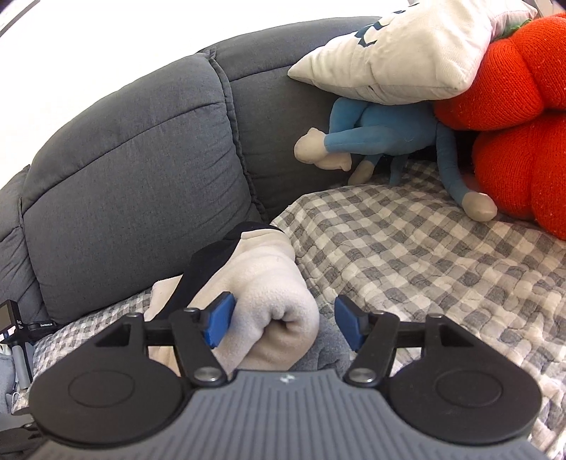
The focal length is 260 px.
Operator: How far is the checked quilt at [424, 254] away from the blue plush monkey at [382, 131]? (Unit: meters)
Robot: Roughly 0.195 m.
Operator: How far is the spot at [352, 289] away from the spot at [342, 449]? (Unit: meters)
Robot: Roughly 0.208 m.
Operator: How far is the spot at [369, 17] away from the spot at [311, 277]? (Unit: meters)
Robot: Roughly 0.748 m.
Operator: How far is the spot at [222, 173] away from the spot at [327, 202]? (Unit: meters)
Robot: Roughly 0.185 m.
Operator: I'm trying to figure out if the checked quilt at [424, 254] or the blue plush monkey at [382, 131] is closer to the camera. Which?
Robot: The checked quilt, it seems.
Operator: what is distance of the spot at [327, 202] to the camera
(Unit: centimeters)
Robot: Around 36.3 cm.
